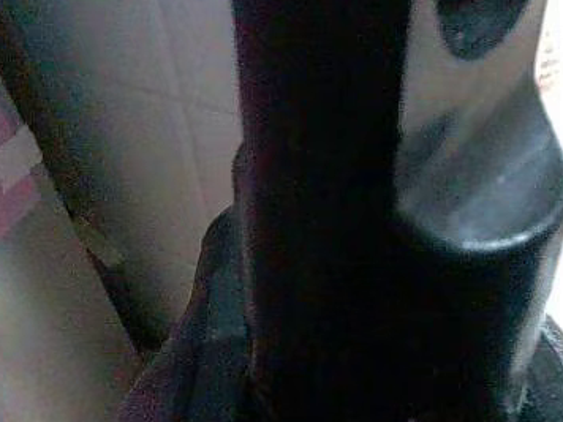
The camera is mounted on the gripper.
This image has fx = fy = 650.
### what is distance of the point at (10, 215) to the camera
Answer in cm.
52 cm

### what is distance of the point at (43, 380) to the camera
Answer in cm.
62 cm

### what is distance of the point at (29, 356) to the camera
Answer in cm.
59 cm

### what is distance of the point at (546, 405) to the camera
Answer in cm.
6 cm

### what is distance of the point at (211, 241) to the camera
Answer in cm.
8 cm

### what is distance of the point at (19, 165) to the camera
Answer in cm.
52 cm

